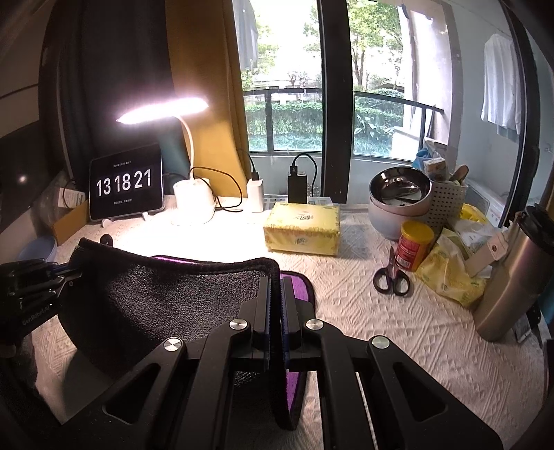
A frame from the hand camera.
- Any idea how wide the yellow tissue pack seen at (301, 223) is? [centimetres] Reply in plain English.
- The width across the yellow tissue pack seen at (301, 223) works out to 11.9 cm.
- Who's closer to the camera, the red can seen at (413, 245) or the towel seen at (166, 297)? Reply in plain English.
- Of the red can seen at (413, 245) and the towel seen at (166, 297), the one in front from the camera's view is the towel.
- What's the depth to the yellow tissue pack seen at (301, 223)? [centimetres] Reply in plain English.
- The camera sees the yellow tissue pack seen at (301, 223) at a depth of 33.7 cm.
- What is the Euclidean distance between the towel seen at (166, 297) and the red can seen at (413, 245)? [centimetres] Reply in plain English.
- The straight-line distance between the towel seen at (166, 297) and the red can seen at (413, 245) is 32.1 cm.
